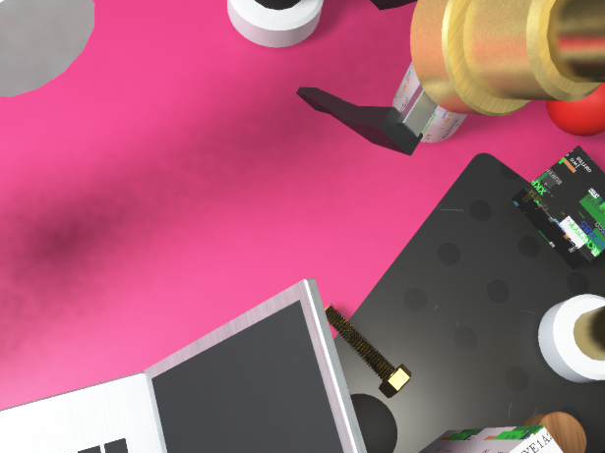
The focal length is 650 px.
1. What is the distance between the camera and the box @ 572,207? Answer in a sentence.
It's roughly 57.1 cm from the lens.
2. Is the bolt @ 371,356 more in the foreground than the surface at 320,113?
yes
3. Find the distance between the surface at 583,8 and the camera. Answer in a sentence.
Its depth is about 23.8 cm.
